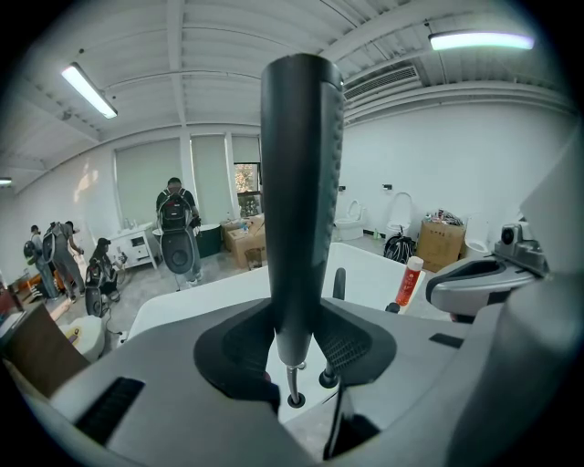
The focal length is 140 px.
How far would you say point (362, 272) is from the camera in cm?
97.0

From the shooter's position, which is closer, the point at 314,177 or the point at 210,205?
the point at 314,177

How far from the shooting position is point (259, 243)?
2.31m

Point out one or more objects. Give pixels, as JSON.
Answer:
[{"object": "small ring", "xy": [294, 399]}]

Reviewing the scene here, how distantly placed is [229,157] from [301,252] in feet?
14.35

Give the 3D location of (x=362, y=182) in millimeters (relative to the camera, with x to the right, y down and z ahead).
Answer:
(1829, -1304, 3499)

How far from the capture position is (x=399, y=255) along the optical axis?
75.36 inches

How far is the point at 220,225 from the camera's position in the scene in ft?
9.53

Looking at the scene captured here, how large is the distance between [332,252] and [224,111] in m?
4.26

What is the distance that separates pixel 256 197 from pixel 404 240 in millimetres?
4092

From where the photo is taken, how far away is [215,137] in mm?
3181

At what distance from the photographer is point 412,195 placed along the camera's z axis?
8.158 ft

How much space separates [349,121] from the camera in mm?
3172

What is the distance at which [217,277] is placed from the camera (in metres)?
2.03

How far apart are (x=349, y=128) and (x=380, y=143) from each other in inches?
44.34

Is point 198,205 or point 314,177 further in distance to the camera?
point 198,205

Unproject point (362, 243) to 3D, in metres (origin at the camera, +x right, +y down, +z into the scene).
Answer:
(1.619, 0.324, 3.180)

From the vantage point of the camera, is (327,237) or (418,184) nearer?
(327,237)
